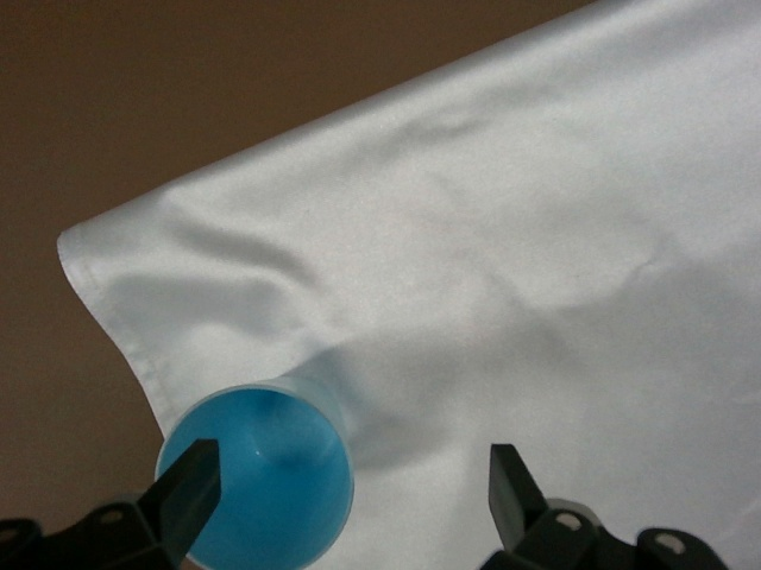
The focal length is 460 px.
[INFO] pre-approach end effector alignment for the white satin cloth at x=505, y=249: 8 cm right; 8 cm up
[INFO] wrist cam up-down from the tool axis to the blue cup at x=281, y=513: 5 cm down
[INFO] lateral correction for the blue cup at x=281, y=513: Left
